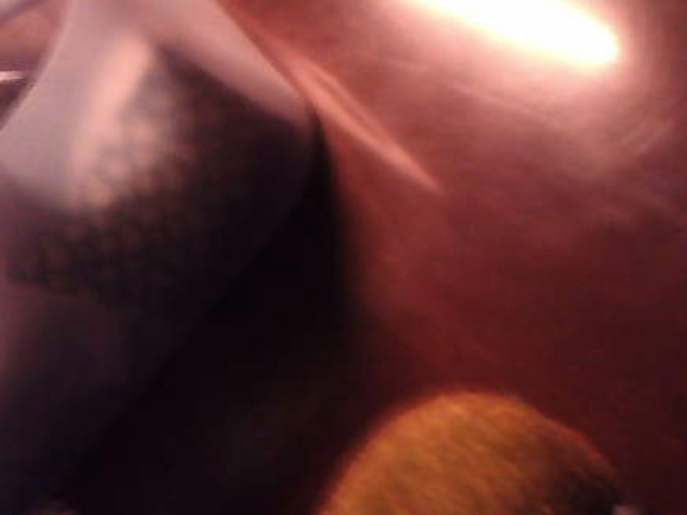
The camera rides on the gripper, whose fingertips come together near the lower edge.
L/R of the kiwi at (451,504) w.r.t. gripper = Right.
